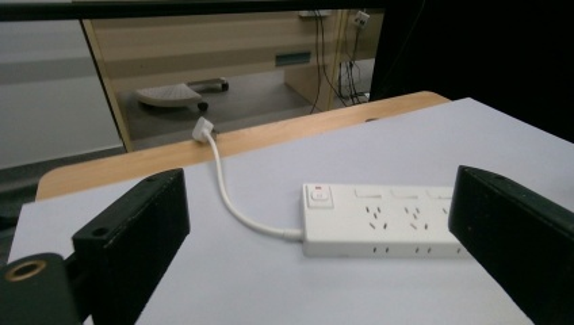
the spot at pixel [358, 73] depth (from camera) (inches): 78.4
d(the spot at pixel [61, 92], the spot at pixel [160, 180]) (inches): 56.1
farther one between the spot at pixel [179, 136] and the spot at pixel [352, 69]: spot at pixel [352, 69]
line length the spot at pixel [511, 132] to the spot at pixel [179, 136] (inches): 57.8
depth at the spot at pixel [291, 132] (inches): 21.0
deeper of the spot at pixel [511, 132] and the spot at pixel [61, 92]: spot at pixel [61, 92]
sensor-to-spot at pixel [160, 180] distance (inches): 3.4
